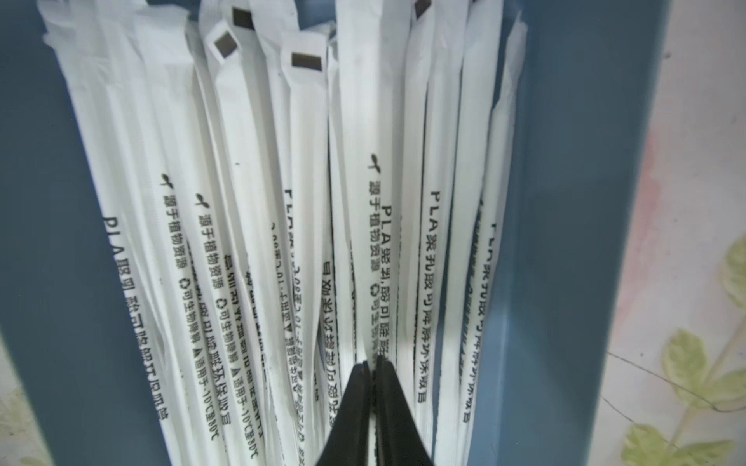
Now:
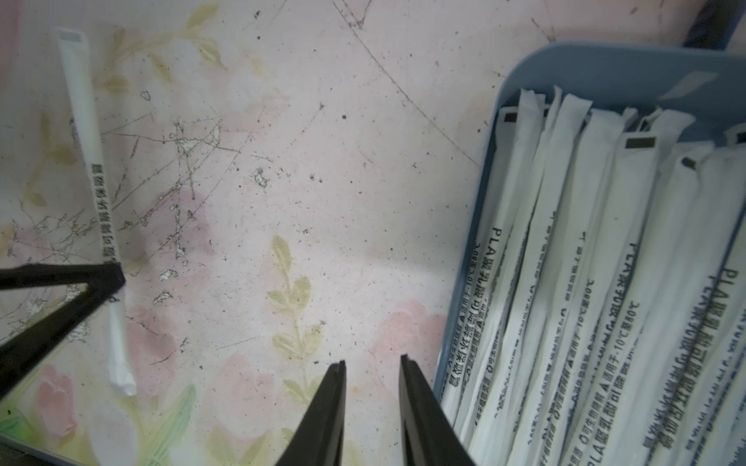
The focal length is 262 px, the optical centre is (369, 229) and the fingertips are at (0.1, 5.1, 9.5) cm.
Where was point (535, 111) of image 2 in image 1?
[73, 28]
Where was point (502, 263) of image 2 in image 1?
[136, 261]
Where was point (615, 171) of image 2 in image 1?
[218, 96]
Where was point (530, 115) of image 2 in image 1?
[69, 36]
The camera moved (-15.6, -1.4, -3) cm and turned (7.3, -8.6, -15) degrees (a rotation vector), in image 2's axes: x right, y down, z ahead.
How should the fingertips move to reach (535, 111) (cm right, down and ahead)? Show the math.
In image 1: (73, 28)
Lens distortion: small
Corrected for the turn = (73, 28) rotated by (-7.3, 8.6, 15) degrees = (213, 46)
Parallax in x = 213 - 535 = -322 px
Pixels from centre = 213 - 369 = -156 px
Depth = (focal length * move right - pixels from centre * move ahead) / parallax = (262 * (-15.6) - (-156) * (-3)) / (-322) = (-4087.2 - 468) / (-322) = -4555.2 / (-322) = 14.1 cm
Right of the camera: about 8.9 cm
Down from the camera: about -6.0 cm
From the fingertips = (right, down, depth) - fingertips = (8.9, -6.0, 14.1) - (0.1, 5.1, 9.5) = (8.8, -11.1, 4.6) cm
Between the fingers? no
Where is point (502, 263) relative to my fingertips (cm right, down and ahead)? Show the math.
In image 1: (136, 261)
Lens distortion: small
Corrected for the turn = (136, 261) rotated by (-7.3, 8.6, 15) degrees = (192, 239)
Parallax in x = 192 - 502 = -310 px
Pixels from centre = 192 - 369 = -177 px
Depth = (focal length * move right - pixels from centre * move ahead) / parallax = (262 * (-15.6) - (-177) * (-3)) / (-310) = (-4087.2 - 531) / (-310) = -4618.2 / (-310) = 14.9 cm
Right of the camera = (x - centre x) * depth / focal length = (502 - 369) * 14.9 / 262 = 7.6 cm
Down from the camera = (y - centre y) * depth / focal length = (263 - 229) * 14.9 / 262 = 1.9 cm
From the fingertips = (right, down, depth) - fingertips = (7.6, 1.9, 14.9) - (0.1, 5.1, 9.5) = (7.5, -3.2, 5.4) cm
Between the fingers? no
